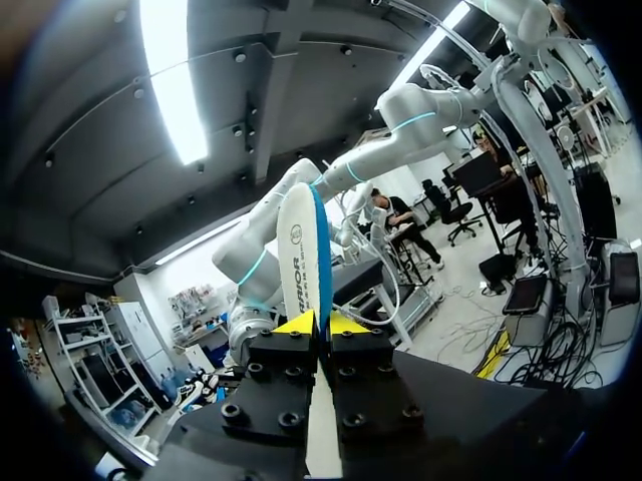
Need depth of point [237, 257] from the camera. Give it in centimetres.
38.0 cm
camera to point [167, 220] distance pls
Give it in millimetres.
3727 mm
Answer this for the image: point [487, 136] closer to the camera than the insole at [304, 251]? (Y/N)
N
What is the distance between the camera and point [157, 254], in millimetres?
3570 mm
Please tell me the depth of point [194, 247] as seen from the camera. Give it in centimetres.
424.0 cm
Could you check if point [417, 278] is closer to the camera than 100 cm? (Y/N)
N
